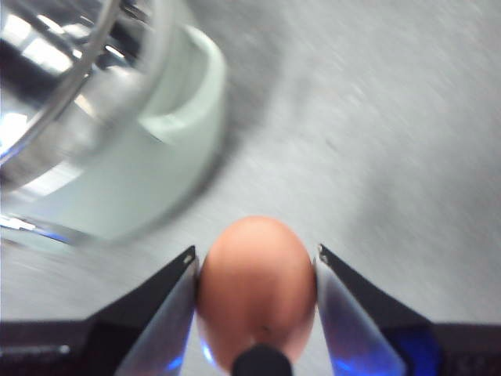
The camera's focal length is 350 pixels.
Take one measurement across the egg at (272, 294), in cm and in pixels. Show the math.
Physical size ≈ 3.9 cm
Endpoints: (197, 294), (315, 294)
Size in the image = 315 - 197 = 118 px
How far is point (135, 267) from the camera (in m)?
0.326
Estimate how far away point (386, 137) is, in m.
0.310
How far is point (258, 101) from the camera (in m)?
0.348
